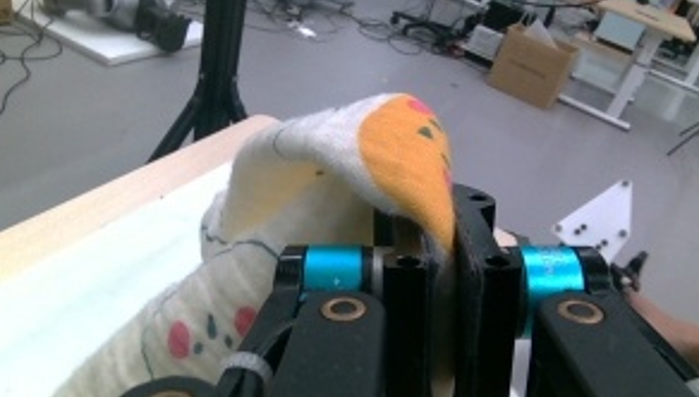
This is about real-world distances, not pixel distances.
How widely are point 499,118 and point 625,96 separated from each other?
3.444 ft

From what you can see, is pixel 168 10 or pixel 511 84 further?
pixel 511 84

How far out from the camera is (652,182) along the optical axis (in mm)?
2600

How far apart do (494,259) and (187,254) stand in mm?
480

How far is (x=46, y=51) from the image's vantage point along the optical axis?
2.149 meters

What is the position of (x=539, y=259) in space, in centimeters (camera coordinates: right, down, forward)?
(3.1, 1.0, 8.2)

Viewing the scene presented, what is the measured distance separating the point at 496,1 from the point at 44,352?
3.448 meters

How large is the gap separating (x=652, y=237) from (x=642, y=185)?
51.2 cm

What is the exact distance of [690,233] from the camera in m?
2.245

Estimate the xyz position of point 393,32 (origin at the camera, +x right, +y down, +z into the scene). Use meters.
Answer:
(0.302, -1.120, 3.493)

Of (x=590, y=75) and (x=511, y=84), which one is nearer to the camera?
(x=511, y=84)

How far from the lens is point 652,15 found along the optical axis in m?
2.994

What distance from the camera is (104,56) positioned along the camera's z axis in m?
2.163

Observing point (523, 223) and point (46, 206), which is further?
point (523, 223)

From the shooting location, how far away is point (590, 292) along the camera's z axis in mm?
78

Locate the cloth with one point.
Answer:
(350, 173)

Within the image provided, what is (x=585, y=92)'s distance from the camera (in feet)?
11.239

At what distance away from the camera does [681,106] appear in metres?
3.954
